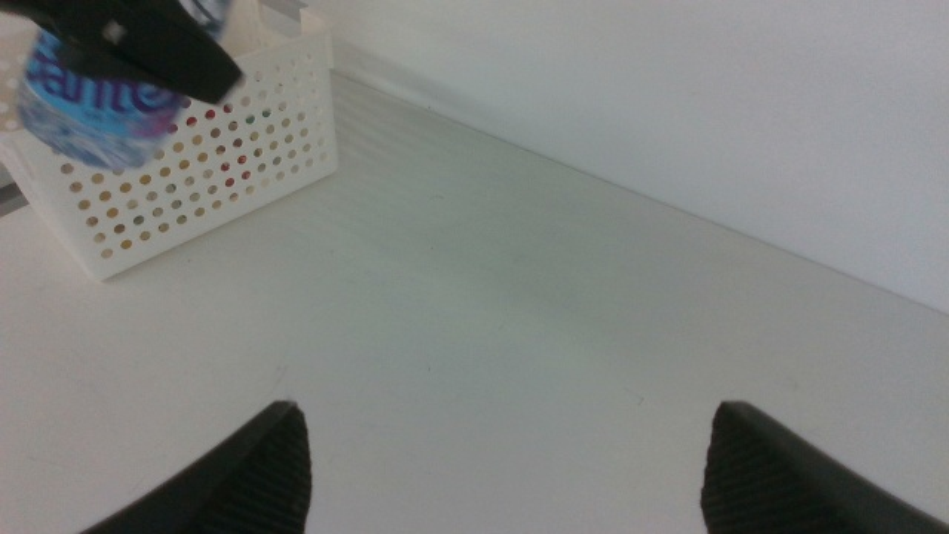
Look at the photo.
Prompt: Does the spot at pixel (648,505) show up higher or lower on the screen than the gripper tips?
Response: In the 2D image, the spot at pixel (648,505) appears lower than the gripper tips.

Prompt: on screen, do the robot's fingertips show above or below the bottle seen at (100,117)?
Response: In the image, the robot's fingertips are below the bottle seen at (100,117).

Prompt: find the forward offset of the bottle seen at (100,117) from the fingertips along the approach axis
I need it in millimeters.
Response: About 172 millimeters along the axis.

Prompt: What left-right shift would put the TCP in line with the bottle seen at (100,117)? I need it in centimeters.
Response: Just about 15.7 centimeters to the left.

